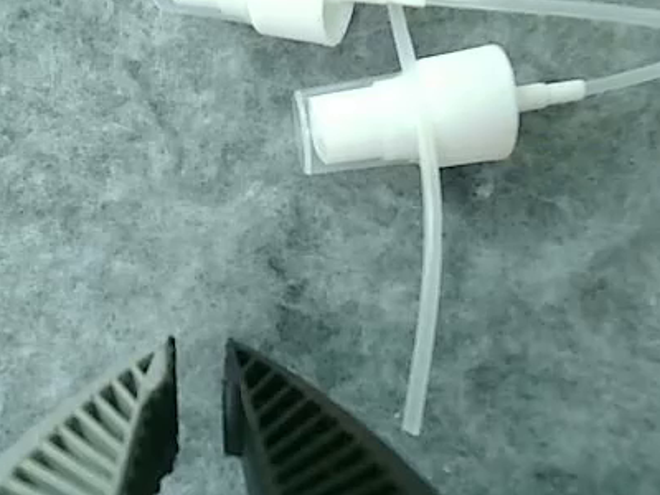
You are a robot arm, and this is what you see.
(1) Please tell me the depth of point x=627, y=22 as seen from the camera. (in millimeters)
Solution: 169 millimeters
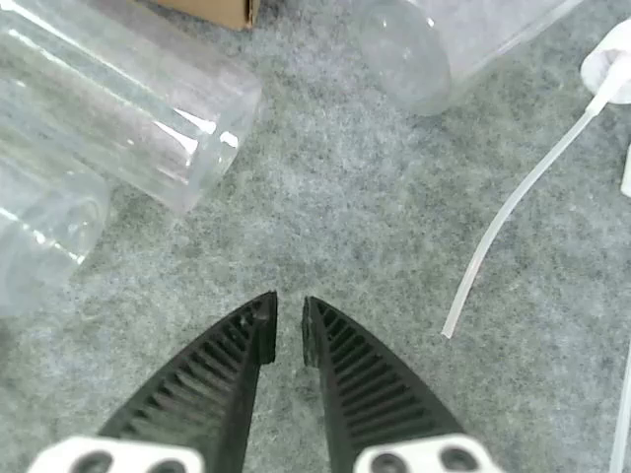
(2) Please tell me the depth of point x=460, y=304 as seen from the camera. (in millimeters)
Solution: 149 millimeters
